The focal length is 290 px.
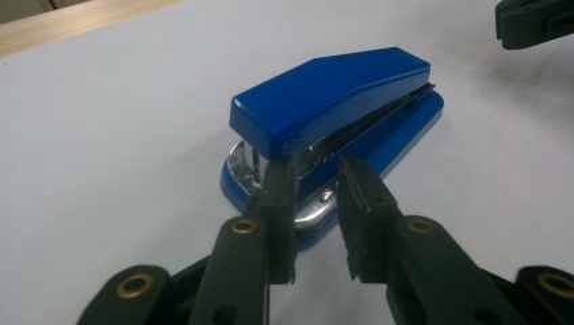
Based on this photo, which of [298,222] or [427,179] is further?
[427,179]

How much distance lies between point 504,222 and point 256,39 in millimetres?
194

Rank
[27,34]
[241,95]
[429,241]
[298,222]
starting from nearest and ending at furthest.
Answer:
1. [429,241]
2. [241,95]
3. [298,222]
4. [27,34]

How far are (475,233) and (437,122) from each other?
71 millimetres

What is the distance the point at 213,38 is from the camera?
220 mm

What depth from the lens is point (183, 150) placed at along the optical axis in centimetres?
15.5

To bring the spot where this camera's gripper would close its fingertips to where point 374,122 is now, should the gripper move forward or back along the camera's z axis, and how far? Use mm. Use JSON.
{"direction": "forward", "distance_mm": 24}

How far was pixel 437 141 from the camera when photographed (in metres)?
0.167

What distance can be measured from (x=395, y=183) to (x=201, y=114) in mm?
115

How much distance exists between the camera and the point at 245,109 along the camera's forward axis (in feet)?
0.306

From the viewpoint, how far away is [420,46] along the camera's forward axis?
227 millimetres

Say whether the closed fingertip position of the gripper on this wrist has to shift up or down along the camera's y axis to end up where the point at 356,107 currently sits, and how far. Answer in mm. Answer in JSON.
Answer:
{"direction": "up", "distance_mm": 27}

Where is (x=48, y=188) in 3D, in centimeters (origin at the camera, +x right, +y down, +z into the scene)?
(-11.3, 1.2, 13.7)

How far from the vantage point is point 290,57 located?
0.210m

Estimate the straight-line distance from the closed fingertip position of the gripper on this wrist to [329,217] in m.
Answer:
0.021

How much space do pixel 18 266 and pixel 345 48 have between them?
22.3cm

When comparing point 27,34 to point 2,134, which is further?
point 27,34

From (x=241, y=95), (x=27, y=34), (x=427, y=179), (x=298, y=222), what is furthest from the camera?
(x=27, y=34)

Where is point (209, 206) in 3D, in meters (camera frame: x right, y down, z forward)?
(-0.036, 0.020, 0.135)

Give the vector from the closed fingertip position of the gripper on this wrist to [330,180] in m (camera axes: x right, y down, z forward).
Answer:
(0.009, 0.000, 0.013)

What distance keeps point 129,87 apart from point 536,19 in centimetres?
24.8

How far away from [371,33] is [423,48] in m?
0.041

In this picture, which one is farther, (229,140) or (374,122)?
(229,140)

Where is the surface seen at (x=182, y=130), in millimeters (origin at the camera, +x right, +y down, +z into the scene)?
(-59, -18, 163)

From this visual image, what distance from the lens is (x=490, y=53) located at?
0.741ft

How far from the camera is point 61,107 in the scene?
0.170 m

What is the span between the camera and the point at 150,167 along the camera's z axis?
147 mm
